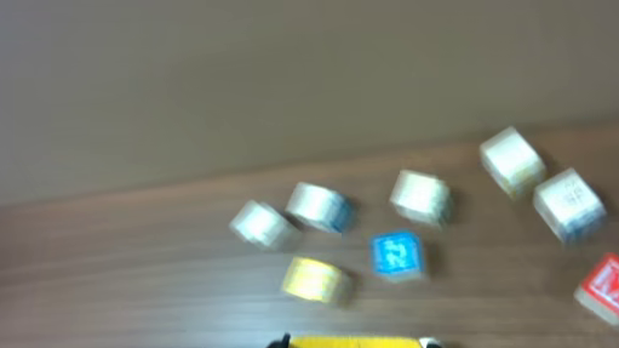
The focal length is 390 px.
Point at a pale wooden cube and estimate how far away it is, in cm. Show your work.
Position in the image: (569, 206)
Opposite edges: (549, 179), (589, 233)
Span in the image = sqrt((589 - 549)**2 + (233 - 179)**2) = 67 px
True span ~ 5.0 cm
Distance from the camera = focal length * true span / span in the image = 390 * 5.0 / 67 = 29.1 cm
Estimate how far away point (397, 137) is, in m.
0.373
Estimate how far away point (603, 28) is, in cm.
24.4
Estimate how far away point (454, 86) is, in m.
0.304
